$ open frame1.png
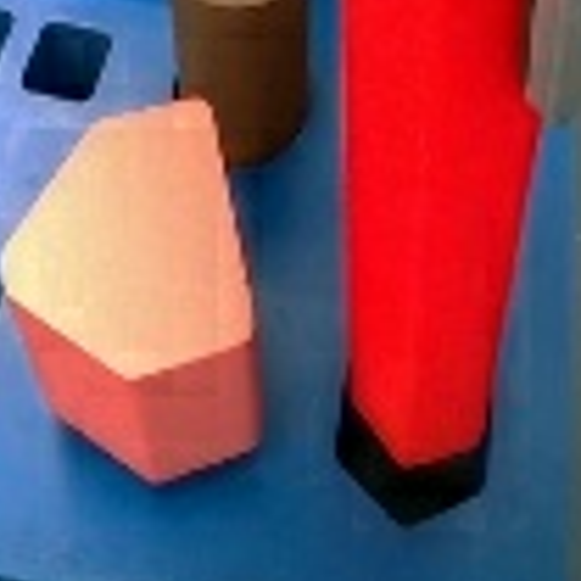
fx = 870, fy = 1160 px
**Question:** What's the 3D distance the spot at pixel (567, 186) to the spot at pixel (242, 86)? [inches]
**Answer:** ~4.0 inches

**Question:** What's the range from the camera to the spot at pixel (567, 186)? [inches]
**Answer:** ~10.4 inches

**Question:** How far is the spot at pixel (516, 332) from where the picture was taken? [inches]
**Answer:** ~9.6 inches

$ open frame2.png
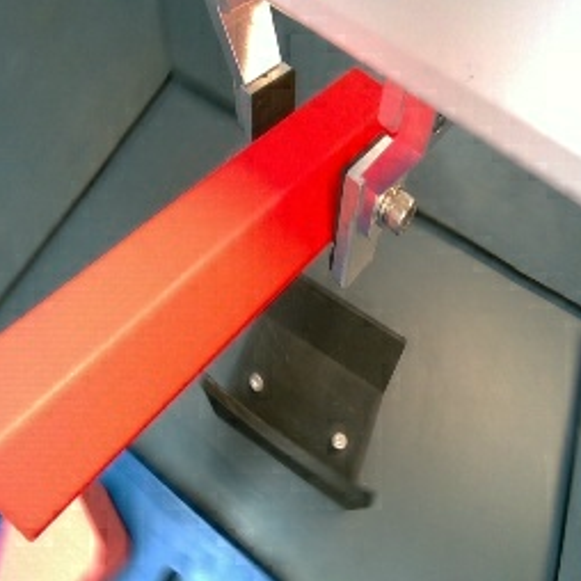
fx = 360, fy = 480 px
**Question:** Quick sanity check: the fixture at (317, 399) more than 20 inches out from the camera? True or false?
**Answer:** False

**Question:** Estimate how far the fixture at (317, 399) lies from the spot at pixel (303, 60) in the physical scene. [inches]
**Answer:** ~10.0 inches

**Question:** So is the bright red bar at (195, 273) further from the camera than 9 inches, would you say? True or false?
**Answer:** False

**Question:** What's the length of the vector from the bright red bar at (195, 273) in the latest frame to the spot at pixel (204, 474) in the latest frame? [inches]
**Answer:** ~8.4 inches

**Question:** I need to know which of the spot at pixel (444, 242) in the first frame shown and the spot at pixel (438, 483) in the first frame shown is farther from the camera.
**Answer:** The spot at pixel (438, 483) in the first frame shown

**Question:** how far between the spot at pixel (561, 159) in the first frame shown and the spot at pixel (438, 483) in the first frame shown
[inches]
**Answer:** ~3.7 inches

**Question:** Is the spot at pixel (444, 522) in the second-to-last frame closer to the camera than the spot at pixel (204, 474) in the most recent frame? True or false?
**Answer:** True

